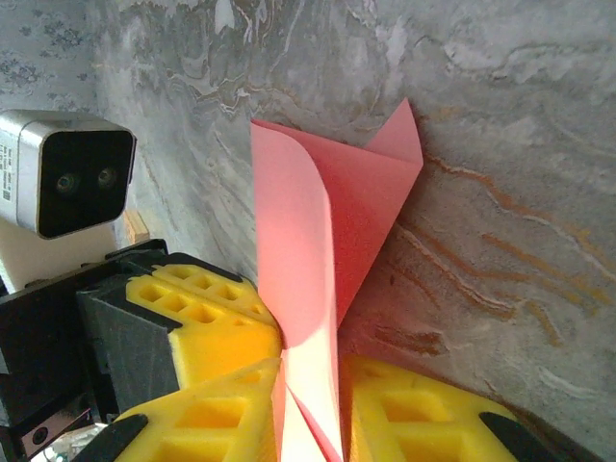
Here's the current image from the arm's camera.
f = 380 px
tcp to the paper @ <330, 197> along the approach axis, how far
0.6 in or so.
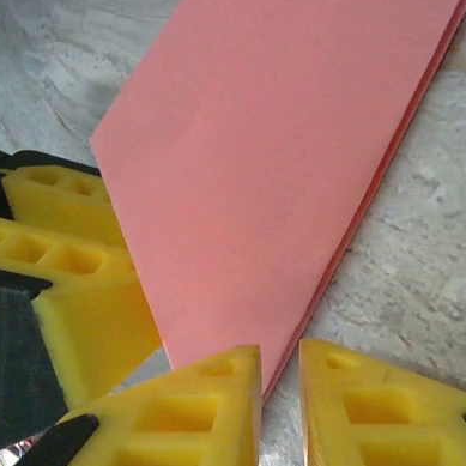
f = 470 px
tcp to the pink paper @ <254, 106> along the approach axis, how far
1.3 in or so.
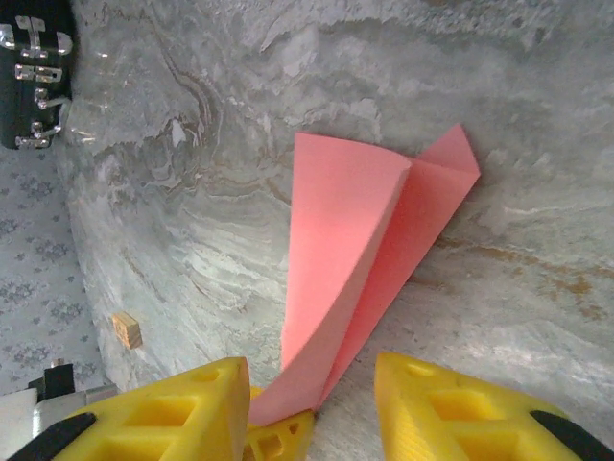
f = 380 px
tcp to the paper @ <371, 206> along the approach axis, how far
2.3 in or so.
